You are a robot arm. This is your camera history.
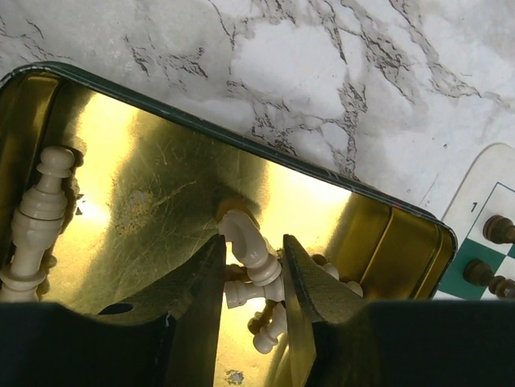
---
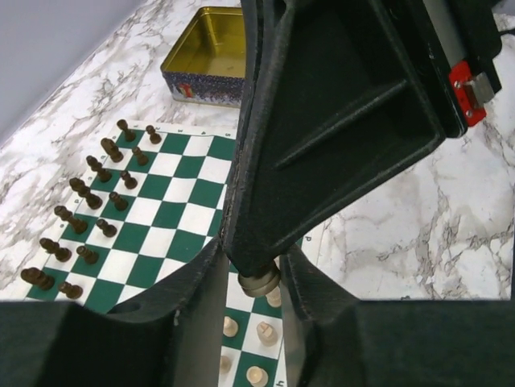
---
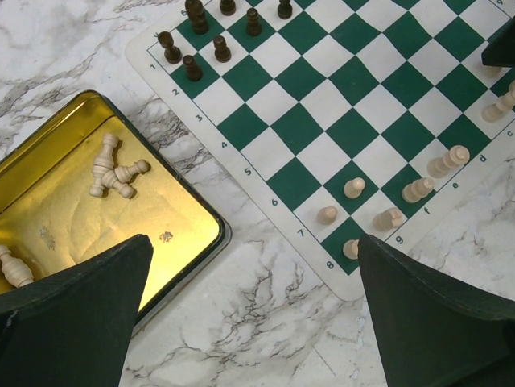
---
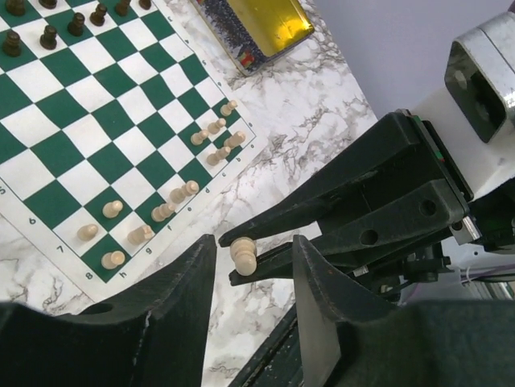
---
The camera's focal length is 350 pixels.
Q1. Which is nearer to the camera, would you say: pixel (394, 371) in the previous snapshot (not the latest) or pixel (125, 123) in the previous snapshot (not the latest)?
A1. Pixel (394, 371) in the previous snapshot (not the latest)

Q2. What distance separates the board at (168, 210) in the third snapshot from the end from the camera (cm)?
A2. 43.6 cm

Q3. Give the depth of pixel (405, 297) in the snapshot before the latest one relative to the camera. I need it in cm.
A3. 9.6 cm

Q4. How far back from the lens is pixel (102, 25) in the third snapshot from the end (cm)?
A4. 68.0 cm

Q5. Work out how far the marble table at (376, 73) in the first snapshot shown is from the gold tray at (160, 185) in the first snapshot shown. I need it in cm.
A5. 11.8 cm

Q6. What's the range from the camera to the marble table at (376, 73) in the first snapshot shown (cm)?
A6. 17.0 cm

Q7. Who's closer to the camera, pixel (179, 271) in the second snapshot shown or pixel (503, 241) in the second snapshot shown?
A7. Pixel (179, 271) in the second snapshot shown

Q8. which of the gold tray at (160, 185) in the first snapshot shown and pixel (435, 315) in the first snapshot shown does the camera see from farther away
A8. The gold tray at (160, 185) in the first snapshot shown

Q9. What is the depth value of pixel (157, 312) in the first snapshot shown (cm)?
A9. 7.0 cm

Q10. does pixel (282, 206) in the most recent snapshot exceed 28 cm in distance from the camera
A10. No

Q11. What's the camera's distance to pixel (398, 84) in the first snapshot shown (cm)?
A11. 17.4 cm

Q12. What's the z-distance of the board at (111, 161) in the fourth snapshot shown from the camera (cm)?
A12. 39.6 cm

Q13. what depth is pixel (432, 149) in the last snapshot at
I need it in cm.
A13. 17.4 cm

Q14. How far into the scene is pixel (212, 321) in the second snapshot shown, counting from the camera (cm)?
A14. 9.7 cm

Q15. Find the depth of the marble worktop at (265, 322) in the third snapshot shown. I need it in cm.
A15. 29.8 cm

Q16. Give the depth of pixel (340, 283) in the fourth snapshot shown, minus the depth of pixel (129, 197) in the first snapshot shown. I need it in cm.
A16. -6.8 cm

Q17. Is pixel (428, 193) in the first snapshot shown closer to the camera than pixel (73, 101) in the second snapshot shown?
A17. Yes

